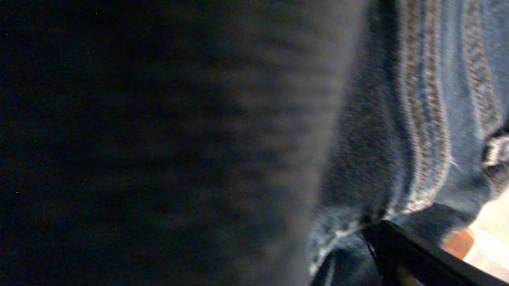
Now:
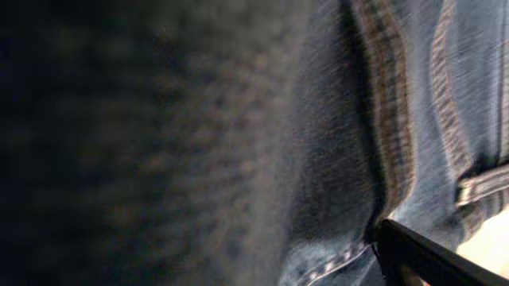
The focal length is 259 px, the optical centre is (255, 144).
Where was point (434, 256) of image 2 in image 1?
on the gripper
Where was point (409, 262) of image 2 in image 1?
on the gripper
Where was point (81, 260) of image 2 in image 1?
on the gripper
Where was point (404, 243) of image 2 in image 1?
on the gripper
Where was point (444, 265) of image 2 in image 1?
on the gripper
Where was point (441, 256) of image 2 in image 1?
on the gripper
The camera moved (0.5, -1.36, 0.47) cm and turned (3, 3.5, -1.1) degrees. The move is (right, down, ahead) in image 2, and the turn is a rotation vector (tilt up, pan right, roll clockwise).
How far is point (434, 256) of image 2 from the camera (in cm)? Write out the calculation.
Same point in image 1: it moves with the camera, so can't triangulate
Depth: about 6.7 cm
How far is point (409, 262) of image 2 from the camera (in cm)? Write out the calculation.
Same point in image 1: it moves with the camera, so can't triangulate
Depth: about 7.8 cm
